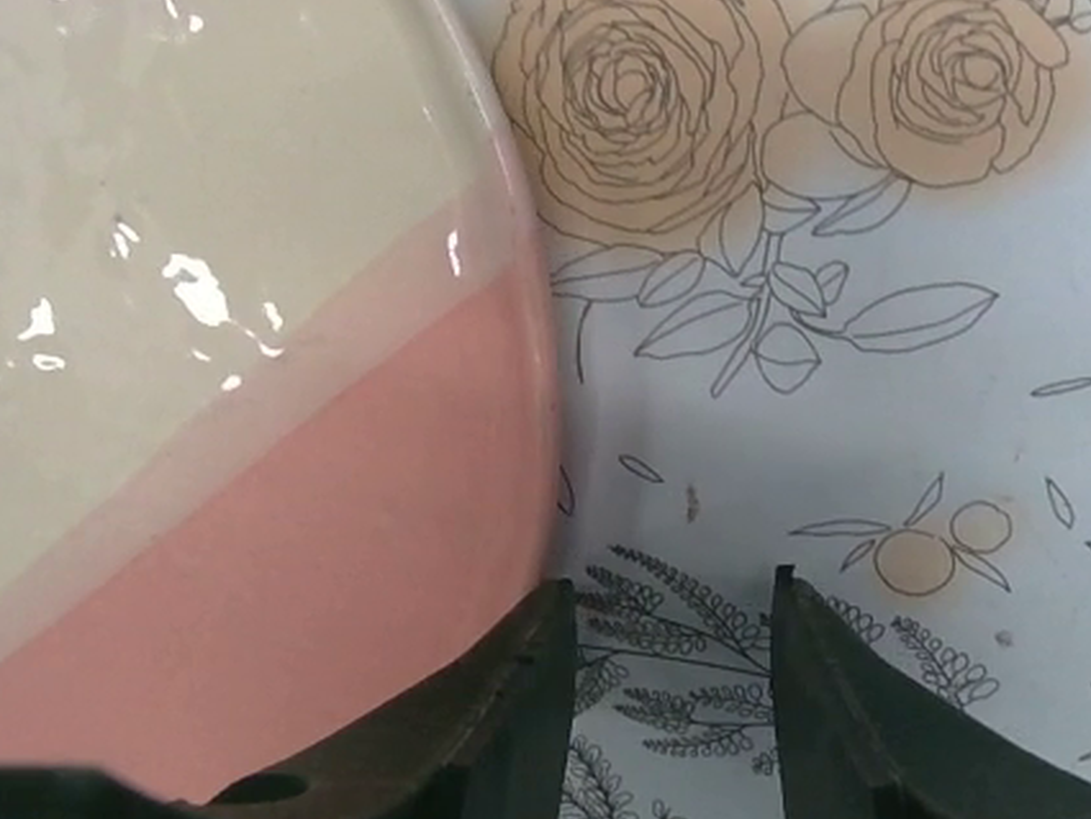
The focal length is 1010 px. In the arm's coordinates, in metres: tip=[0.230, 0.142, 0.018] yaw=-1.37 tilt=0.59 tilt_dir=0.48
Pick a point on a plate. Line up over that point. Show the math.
Plate: pixel (168, 232)
Going straight down, the gripper lands at: (681, 582)
Gap right in the picture ≈ -0.077 m
Gap up in the picture ≈ 0.052 m
Picture right, in the arm's axes = (cos(yaw), sin(yaw)) = (cos(-1.37), sin(-1.37)) = (0.199, -0.980)
Picture up, in the arm's axes = (-sin(yaw), cos(yaw)) = (0.980, 0.199)
Move = gap right × picture right + gap up × picture up = -0.077 × (0.199, -0.980) + 0.052 × (0.980, 0.199) = (0.036, 0.086) m
Target = tip + move = (0.230, 0.142) + (0.036, 0.086) = (0.266, 0.228) m
Length of the move = √(0.036² + 0.086²) = 0.093 m
Already lined up (within 0.02 m)? 0.093 ≥ 0.02, so no
